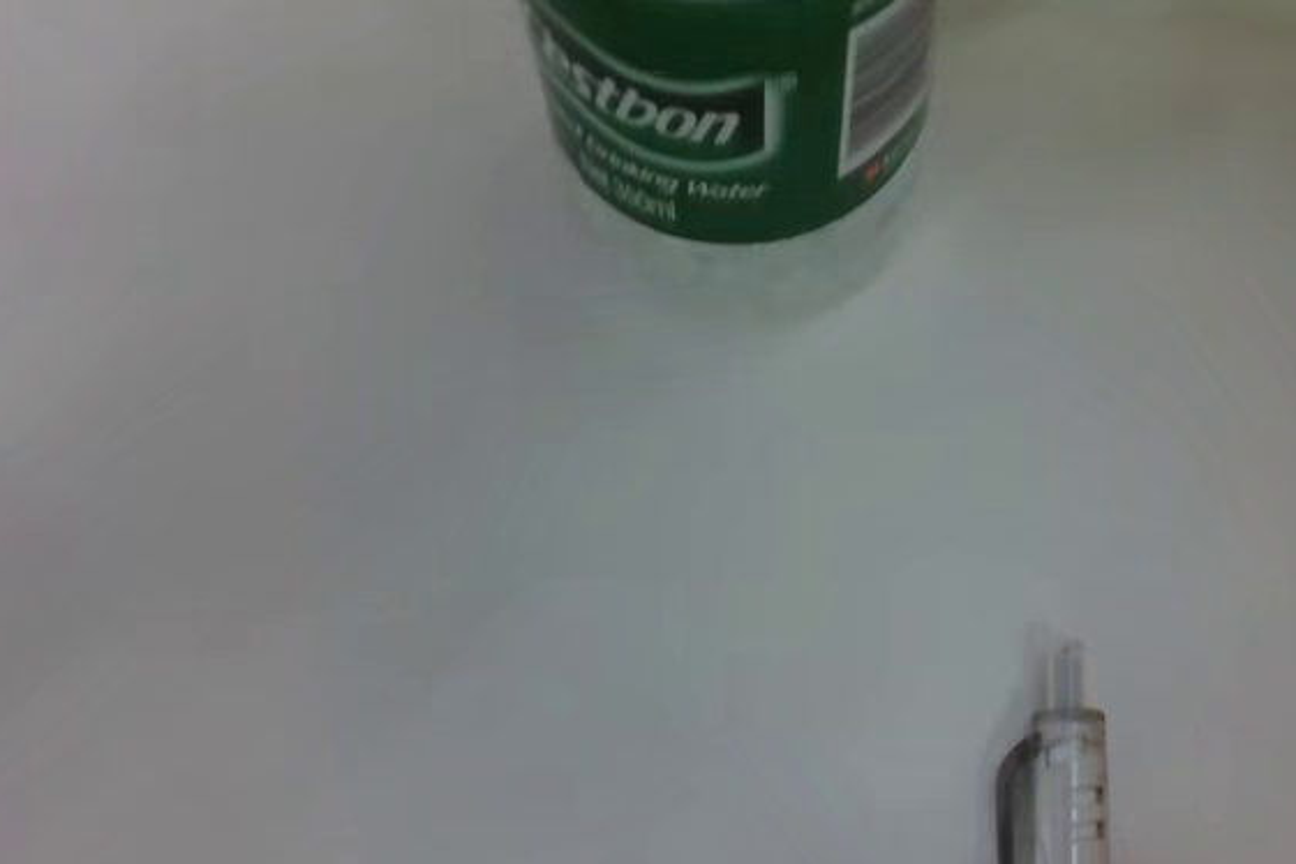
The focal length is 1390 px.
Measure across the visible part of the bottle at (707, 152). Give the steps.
Real size ≈ 5.3 cm
Edge pixels: (564, 152), (913, 152)
Apparent size = 913 − 564 = 349 px
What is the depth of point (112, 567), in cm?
22.6
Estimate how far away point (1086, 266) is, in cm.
24.0
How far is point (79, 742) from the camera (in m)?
0.217
